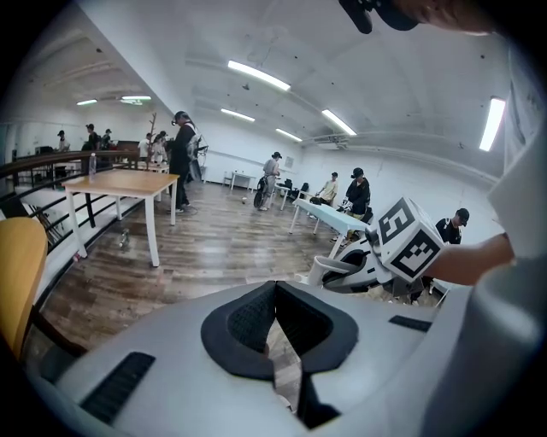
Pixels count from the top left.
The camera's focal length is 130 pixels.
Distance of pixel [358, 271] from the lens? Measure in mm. Approx. 175 millimetres
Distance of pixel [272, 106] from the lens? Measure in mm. Approx. 3564 millimetres
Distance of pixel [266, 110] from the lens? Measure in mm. Approx. 3886 millimetres
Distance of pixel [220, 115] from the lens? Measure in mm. Approx. 4389 millimetres
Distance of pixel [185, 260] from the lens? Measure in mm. Approx. 1185 millimetres
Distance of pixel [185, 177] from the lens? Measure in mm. Approx. 1917 millimetres
